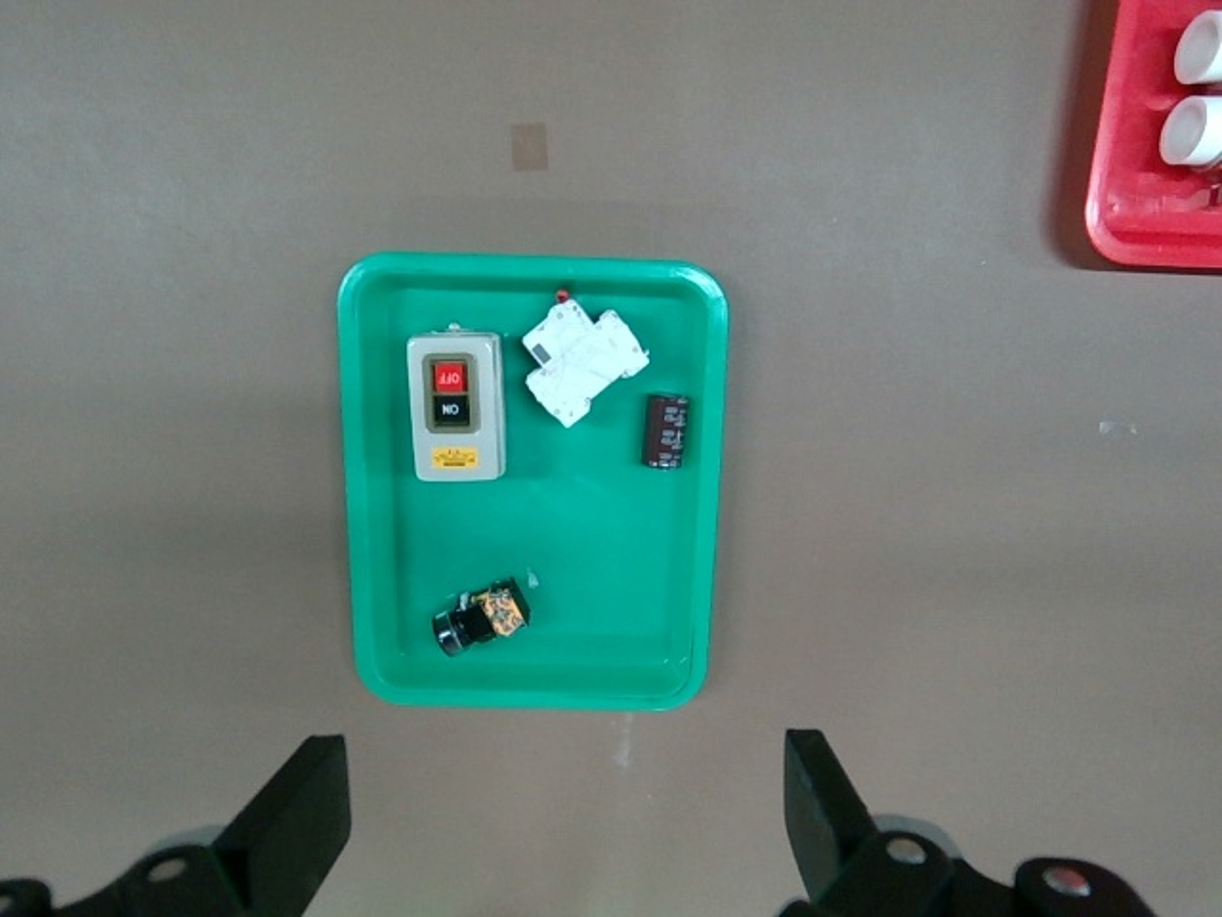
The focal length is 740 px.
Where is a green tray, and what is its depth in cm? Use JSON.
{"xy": [573, 554], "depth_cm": 56.2}
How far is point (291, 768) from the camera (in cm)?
13.2
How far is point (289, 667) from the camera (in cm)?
58.2
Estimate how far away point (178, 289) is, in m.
0.514
